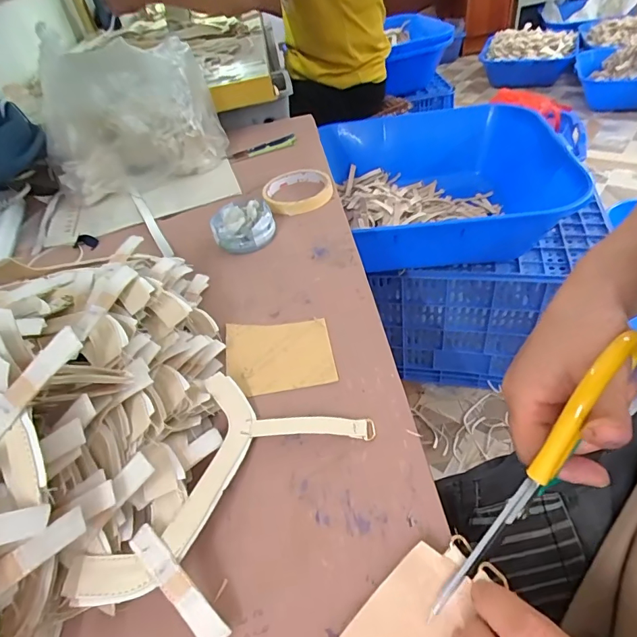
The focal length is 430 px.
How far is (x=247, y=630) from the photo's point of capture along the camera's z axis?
0.752ft

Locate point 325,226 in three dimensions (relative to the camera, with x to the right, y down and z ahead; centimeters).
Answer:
(0.8, -10.8, 50.4)

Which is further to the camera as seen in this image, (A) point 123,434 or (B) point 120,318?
(B) point 120,318

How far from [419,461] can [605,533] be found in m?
0.140

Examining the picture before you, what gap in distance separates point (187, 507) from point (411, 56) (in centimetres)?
163.9

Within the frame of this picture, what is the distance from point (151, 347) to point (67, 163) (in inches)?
17.39

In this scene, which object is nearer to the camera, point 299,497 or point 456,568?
point 456,568

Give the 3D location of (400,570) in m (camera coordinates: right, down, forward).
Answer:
(0.044, 0.135, 0.230)

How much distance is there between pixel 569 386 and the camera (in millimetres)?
250

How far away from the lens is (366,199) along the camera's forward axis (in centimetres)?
104.8

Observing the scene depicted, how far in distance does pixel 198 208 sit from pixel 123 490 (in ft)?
1.387

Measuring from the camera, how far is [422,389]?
1.140m

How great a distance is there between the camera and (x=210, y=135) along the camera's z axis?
63.1 centimetres

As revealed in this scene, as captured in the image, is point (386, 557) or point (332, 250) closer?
point (386, 557)

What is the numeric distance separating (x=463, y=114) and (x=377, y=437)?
1.033 meters

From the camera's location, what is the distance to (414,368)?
115.6 centimetres

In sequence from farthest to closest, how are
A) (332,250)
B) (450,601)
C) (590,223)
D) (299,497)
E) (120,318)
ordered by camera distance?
(590,223) > (332,250) > (120,318) > (299,497) > (450,601)

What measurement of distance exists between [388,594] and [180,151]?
0.577m

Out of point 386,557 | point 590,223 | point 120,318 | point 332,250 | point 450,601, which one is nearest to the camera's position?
point 450,601

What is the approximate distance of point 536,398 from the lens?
26.0cm

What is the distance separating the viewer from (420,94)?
162.1 cm

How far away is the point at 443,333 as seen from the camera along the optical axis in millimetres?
1059

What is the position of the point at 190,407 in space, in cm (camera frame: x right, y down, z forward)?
(-8.8, 6.1, 29.7)
